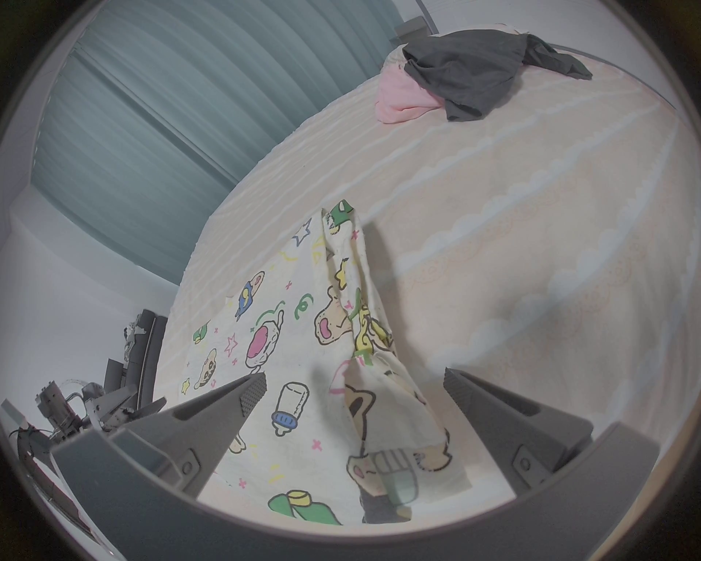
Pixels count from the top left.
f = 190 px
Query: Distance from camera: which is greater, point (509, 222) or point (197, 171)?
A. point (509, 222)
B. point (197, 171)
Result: B. point (197, 171)
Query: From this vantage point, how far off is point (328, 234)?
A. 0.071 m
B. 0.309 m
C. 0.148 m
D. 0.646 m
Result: C. 0.148 m
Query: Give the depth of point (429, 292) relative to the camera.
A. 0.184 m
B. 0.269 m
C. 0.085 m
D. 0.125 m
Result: D. 0.125 m
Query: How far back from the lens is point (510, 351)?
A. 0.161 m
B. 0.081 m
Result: B. 0.081 m
